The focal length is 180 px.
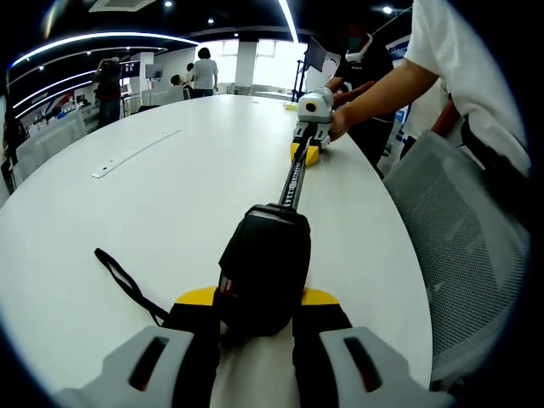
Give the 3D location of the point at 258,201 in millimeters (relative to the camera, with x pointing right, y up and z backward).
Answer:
(-9, 8, -244)

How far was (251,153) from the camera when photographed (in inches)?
14.50

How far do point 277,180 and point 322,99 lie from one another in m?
0.215

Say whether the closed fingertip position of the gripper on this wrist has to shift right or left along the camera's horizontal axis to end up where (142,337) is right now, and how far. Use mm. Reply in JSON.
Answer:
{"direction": "left", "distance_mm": 54}

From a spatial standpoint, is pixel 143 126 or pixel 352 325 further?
pixel 143 126

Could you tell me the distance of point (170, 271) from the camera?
0.144 meters

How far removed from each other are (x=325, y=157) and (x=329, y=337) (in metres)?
0.420

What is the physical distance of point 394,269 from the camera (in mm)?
172

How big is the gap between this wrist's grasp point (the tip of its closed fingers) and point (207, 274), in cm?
6.5

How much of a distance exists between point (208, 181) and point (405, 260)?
1.034 feet

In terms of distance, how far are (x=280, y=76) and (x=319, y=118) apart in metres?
5.549

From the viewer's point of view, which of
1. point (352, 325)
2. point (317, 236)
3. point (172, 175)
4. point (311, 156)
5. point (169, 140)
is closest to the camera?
point (352, 325)

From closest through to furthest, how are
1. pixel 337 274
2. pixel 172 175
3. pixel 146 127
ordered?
pixel 337 274 < pixel 172 175 < pixel 146 127

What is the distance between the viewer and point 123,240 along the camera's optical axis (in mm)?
156

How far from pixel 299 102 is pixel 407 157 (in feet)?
0.943

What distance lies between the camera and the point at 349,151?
1.666 feet

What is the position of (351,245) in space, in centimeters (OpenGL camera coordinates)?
(10.7, -4.7, -20.0)

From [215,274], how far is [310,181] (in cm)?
22.7

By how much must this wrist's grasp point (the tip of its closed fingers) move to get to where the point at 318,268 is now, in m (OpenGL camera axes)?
(0.051, -0.004, -0.055)

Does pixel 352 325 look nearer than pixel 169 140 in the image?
Yes

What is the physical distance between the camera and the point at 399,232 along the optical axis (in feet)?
0.750

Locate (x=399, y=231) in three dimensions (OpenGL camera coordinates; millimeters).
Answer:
(222, -40, -231)

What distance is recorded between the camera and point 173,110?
0.770 meters

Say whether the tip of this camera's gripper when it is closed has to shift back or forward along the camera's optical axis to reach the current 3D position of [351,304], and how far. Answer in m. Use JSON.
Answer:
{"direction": "forward", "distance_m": 0.023}

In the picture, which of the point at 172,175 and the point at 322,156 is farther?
the point at 322,156

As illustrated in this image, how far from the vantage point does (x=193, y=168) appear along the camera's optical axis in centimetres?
29.3

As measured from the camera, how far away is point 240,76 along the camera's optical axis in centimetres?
450.9
